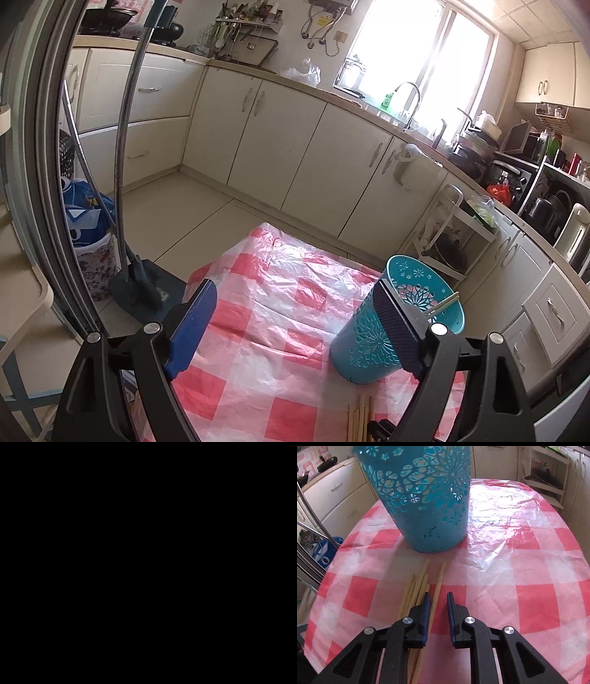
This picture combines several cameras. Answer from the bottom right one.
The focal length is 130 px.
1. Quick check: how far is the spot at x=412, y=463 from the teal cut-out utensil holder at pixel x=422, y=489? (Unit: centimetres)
2.7
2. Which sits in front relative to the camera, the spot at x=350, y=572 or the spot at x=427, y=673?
spot at x=427, y=673
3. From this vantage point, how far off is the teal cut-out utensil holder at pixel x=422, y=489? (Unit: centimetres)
9.4
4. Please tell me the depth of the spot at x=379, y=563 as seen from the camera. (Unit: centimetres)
17.3
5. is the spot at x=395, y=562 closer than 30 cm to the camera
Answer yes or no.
Yes.
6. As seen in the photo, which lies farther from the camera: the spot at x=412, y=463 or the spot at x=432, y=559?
spot at x=432, y=559
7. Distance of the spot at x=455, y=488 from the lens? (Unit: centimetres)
10.6
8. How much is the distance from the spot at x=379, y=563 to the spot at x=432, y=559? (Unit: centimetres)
8.2
